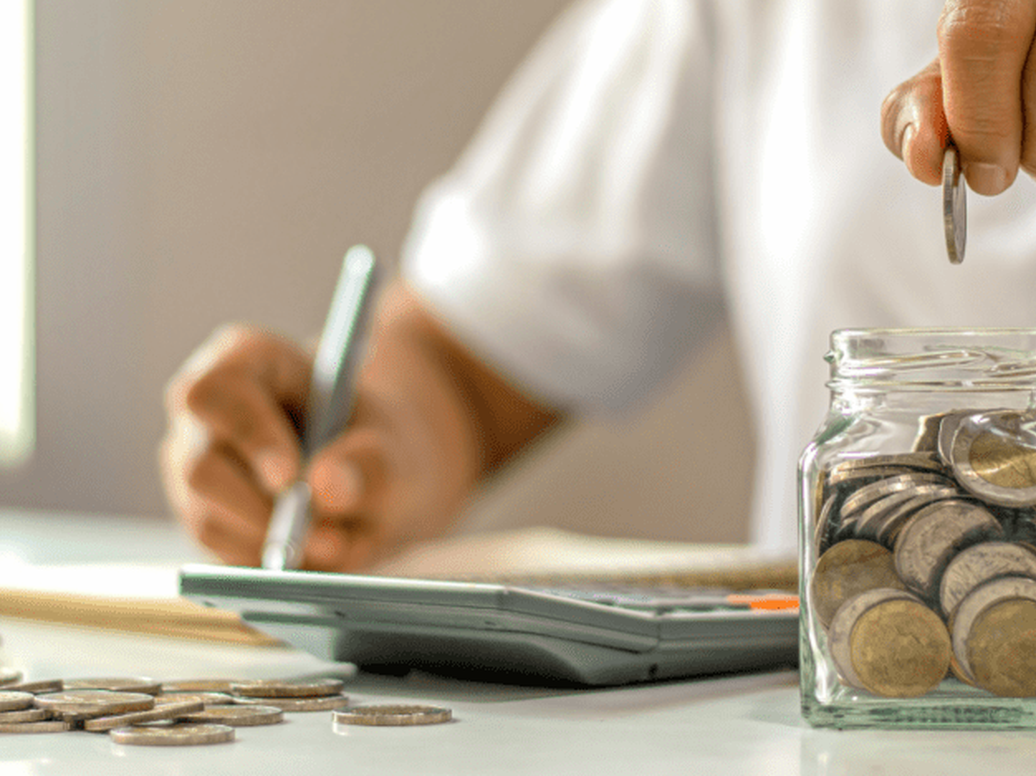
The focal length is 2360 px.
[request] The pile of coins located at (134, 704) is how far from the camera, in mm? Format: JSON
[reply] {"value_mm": 534}
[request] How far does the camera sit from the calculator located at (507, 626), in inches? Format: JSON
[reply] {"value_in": 22}
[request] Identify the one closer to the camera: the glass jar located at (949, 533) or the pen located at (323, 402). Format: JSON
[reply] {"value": "glass jar"}
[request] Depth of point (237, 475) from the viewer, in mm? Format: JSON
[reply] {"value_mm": 854}
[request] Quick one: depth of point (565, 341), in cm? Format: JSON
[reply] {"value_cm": 111}
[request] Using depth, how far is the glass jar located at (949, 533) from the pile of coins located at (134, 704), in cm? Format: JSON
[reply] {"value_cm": 19}
